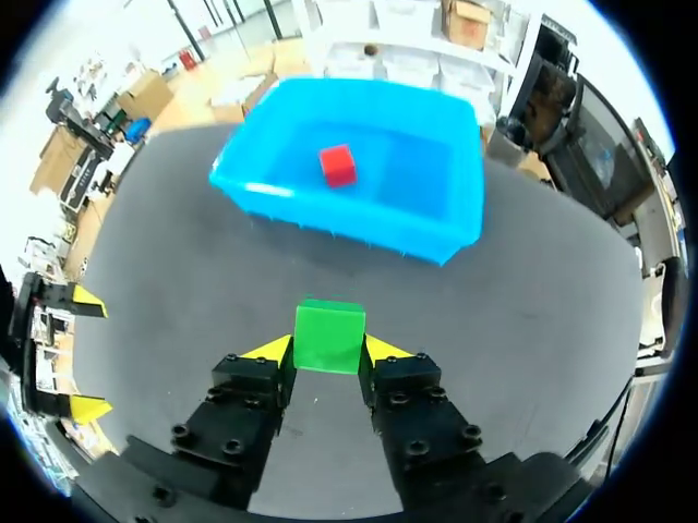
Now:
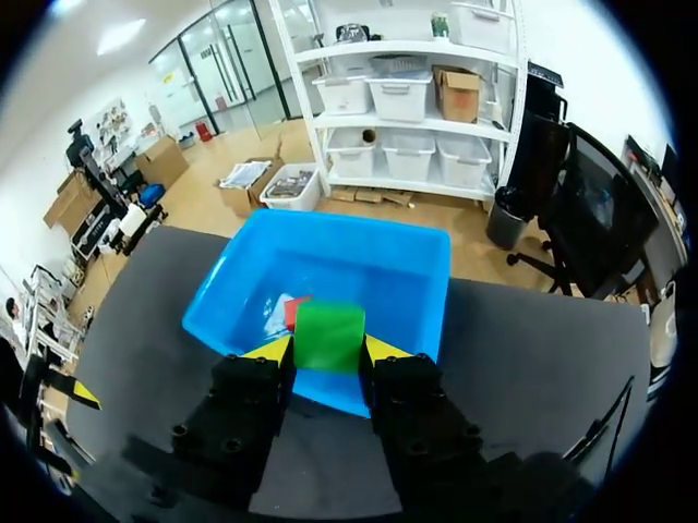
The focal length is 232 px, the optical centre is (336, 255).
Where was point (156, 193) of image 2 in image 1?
[142, 127]
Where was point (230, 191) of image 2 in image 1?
[223, 108]
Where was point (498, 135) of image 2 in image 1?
[504, 68]
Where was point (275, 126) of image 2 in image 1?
[265, 47]
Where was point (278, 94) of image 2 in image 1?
[269, 16]
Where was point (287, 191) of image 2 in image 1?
hidden
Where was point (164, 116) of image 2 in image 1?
[144, 53]
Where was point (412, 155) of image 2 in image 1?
[415, 71]
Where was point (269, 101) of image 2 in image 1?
[259, 23]
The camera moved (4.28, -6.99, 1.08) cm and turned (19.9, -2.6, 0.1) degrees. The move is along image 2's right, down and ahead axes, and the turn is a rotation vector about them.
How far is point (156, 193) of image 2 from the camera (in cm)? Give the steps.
In image 1: (142, 127)
Lens distortion: too large to triangulate
Estimated depth ≈ 216.6 cm
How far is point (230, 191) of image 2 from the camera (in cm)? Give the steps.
In image 1: (223, 108)
Lens distortion: too large to triangulate
Estimated depth ≈ 138.7 cm
